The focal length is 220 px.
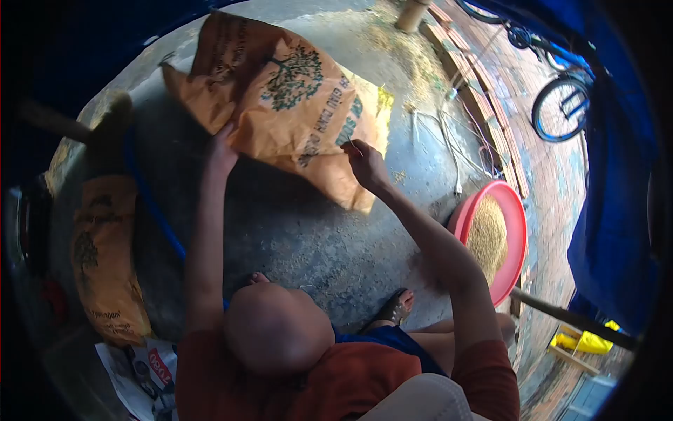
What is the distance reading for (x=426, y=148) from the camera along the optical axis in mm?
645

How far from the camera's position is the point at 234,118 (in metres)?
0.354

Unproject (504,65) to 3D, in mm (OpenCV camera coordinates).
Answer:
(1101, -933, 813)

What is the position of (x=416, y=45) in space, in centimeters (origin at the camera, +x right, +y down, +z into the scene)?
(33.6, -66.6, 64.2)

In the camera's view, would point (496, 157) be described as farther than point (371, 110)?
Yes

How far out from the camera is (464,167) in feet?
2.298

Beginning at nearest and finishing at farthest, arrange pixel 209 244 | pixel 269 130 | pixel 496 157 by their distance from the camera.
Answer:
1. pixel 209 244
2. pixel 269 130
3. pixel 496 157

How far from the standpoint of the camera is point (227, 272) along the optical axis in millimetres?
446

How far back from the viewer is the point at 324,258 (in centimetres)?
56.6

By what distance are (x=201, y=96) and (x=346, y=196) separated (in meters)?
0.388

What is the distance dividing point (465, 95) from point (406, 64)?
0.277 m

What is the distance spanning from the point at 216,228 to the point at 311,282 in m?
0.311

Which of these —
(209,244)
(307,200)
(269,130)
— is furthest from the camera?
(307,200)

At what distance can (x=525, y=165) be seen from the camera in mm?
810

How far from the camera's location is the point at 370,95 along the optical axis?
0.566 metres

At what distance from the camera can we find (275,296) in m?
0.196

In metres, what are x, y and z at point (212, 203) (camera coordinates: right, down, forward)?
(-0.211, -0.011, 0.330)

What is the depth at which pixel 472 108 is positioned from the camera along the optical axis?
65.6 centimetres

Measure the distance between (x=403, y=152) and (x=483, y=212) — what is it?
0.350 m

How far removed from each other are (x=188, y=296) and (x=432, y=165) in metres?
0.741

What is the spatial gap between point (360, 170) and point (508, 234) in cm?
76.6

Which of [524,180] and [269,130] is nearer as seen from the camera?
[269,130]

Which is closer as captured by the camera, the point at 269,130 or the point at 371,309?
the point at 269,130
